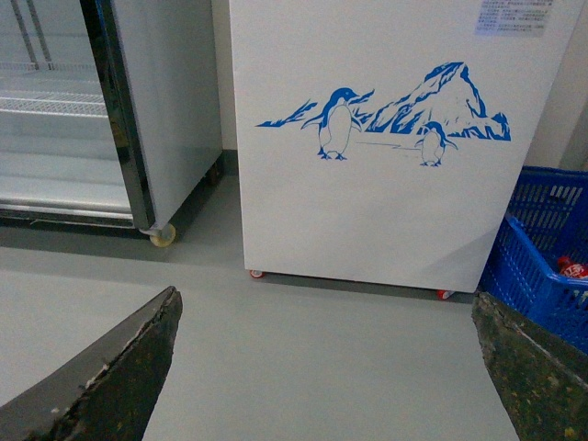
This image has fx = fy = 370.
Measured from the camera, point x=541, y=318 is 644 mm away.
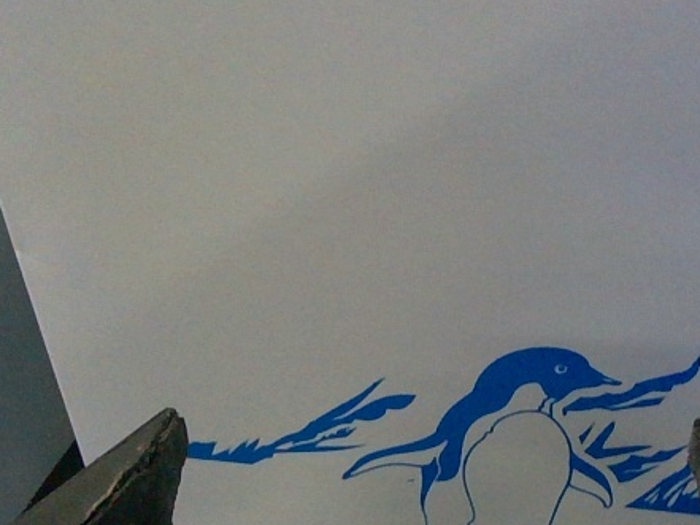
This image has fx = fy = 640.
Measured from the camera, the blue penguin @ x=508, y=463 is 236 mm away.
